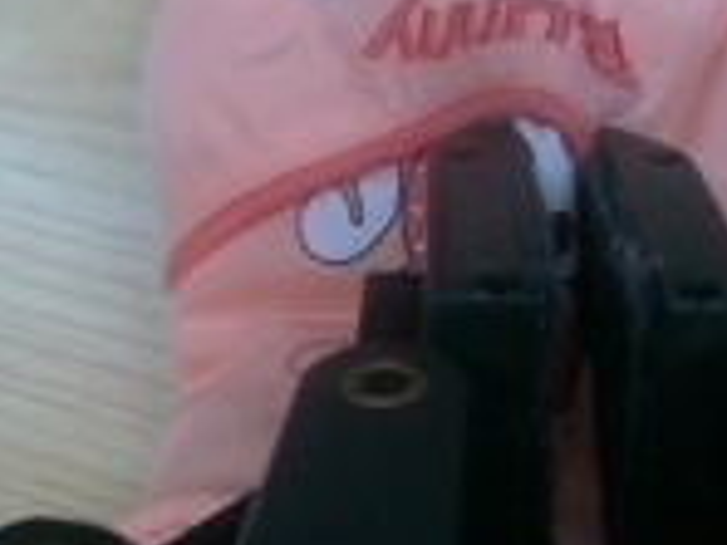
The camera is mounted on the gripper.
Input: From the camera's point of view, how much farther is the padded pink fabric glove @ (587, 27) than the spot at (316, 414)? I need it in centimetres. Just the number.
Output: 5.2
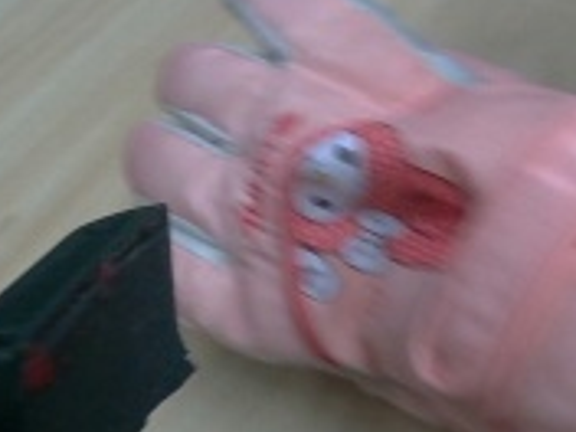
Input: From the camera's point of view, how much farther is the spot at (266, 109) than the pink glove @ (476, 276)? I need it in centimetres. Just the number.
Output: 4.4
